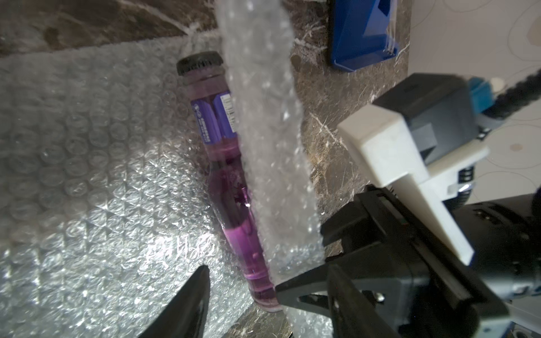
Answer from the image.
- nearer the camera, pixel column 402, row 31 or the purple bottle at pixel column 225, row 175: purple bottle at pixel column 225, row 175
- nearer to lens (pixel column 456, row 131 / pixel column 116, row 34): pixel column 456, row 131
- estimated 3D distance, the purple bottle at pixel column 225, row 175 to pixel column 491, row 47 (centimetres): 63
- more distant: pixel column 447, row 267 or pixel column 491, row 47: pixel column 491, row 47
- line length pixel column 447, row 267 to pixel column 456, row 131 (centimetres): 7
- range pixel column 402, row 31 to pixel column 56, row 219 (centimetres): 59
